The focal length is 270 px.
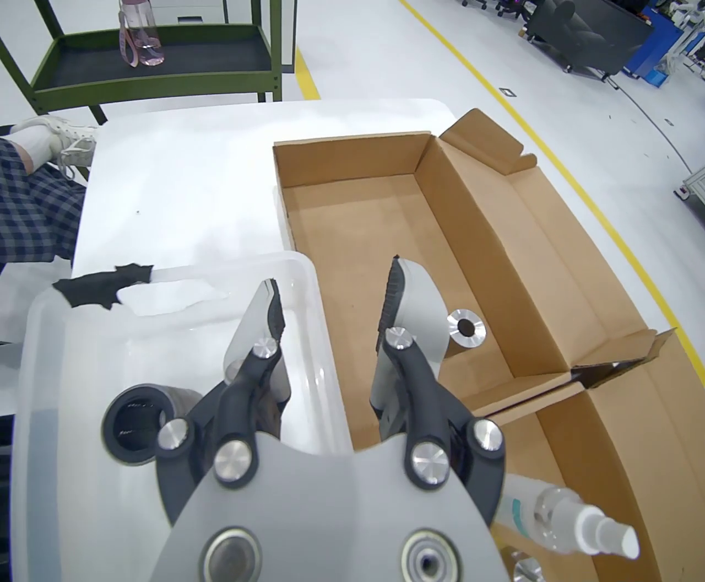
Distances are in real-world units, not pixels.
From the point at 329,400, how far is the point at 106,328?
220 mm

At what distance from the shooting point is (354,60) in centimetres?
175.7

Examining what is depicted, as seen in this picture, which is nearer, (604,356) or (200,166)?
(604,356)

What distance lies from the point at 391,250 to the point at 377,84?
5.897 ft

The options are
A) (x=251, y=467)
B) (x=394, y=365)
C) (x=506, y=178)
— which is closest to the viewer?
(x=251, y=467)

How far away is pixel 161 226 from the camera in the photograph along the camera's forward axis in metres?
0.317

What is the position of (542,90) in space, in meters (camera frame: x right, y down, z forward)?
(1.724, -1.637, 2.082)

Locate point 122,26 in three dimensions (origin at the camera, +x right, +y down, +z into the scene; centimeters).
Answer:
(-62.1, -72.3, 66.3)

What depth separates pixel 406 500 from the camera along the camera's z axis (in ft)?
0.169

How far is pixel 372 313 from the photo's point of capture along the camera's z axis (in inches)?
11.62

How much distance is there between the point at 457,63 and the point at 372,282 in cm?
260.5

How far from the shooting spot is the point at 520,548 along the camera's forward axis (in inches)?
8.45

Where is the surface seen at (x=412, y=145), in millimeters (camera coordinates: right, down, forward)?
(95, -184, 351)

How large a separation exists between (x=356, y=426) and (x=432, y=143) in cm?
35.6

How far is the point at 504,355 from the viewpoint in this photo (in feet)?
0.949

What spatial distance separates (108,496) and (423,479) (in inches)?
11.53

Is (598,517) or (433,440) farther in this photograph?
(598,517)

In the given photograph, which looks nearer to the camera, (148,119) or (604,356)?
(604,356)

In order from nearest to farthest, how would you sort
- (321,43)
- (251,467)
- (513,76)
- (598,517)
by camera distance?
(251,467)
(598,517)
(321,43)
(513,76)

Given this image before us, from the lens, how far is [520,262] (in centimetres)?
27.8

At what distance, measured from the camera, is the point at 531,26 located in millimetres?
2575

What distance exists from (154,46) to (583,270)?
122.2cm

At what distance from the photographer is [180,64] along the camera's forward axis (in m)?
0.768
